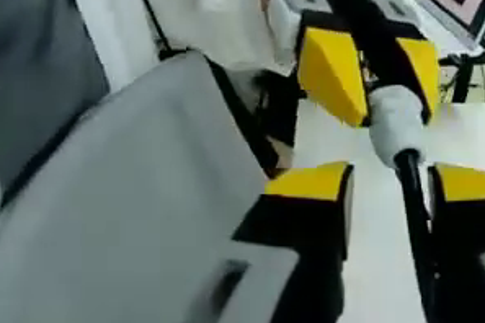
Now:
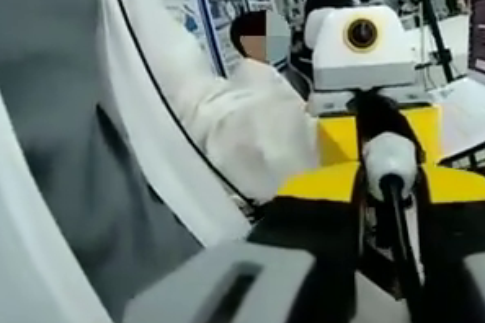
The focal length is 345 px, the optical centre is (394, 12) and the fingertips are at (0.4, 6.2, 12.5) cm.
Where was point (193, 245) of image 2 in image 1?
[94, 65]
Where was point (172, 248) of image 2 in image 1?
[71, 62]
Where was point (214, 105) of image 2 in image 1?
out of view
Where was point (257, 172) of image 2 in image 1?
[186, 14]
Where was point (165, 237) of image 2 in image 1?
[67, 47]
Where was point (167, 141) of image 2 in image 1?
out of view
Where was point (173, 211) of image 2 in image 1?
[85, 21]
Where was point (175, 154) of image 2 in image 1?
out of view
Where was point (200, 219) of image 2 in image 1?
[110, 43]
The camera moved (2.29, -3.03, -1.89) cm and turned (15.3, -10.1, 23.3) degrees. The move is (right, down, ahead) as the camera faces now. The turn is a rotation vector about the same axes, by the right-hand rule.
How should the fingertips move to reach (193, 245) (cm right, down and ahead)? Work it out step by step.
In image 1: (94, 65)
Lens distortion: too large to triangulate
Depth ~ 20.4 cm
Right of the camera ~ -17.0 cm
Down from the camera ~ 19.8 cm
Offset = (right, down, depth) - fingertips = (-17.0, 19.8, 20.4) - (0.4, 6.2, 12.5) = (-17.4, 13.6, 7.9) cm
Would the fingertips close on that exact spot? no
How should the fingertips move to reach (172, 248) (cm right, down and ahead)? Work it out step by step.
In image 1: (71, 62)
Lens distortion: too large to triangulate
Depth ~ 18.0 cm
Right of the camera ~ -17.5 cm
Down from the camera ~ 18.7 cm
Offset = (right, down, depth) - fingertips = (-17.5, 18.7, 18.0) - (0.4, 6.2, 12.5) = (-17.9, 12.5, 5.5) cm
Would the fingertips close on that exact spot? no
